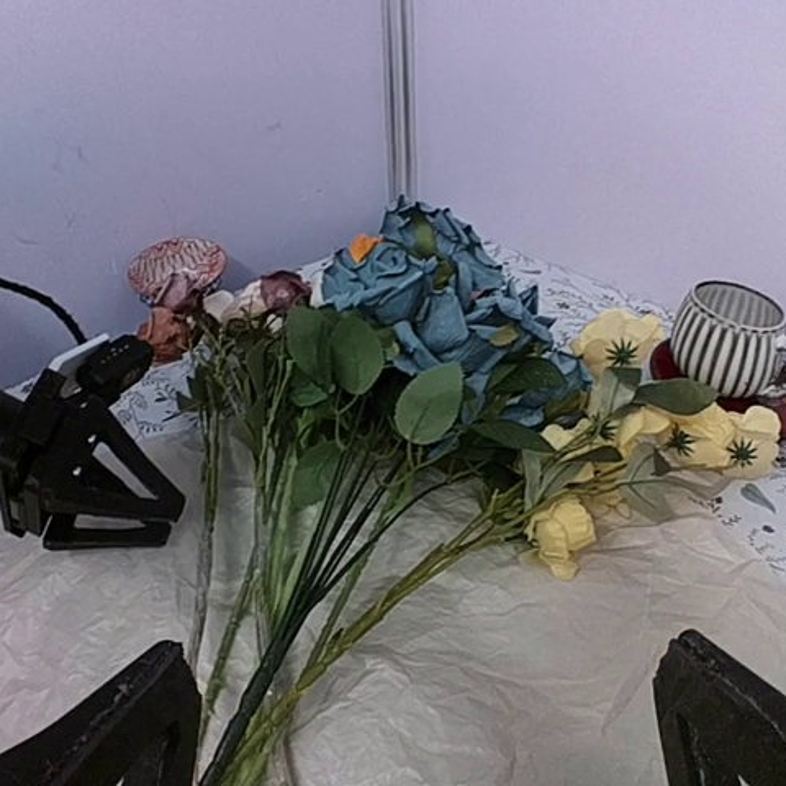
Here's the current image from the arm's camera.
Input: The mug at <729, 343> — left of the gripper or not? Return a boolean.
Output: false
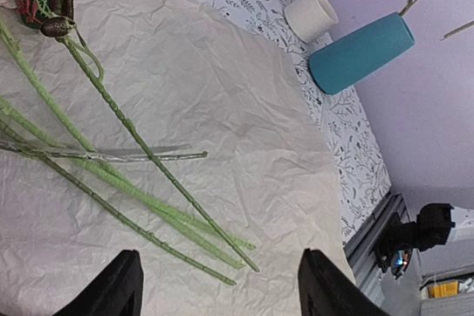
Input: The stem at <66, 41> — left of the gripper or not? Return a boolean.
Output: true
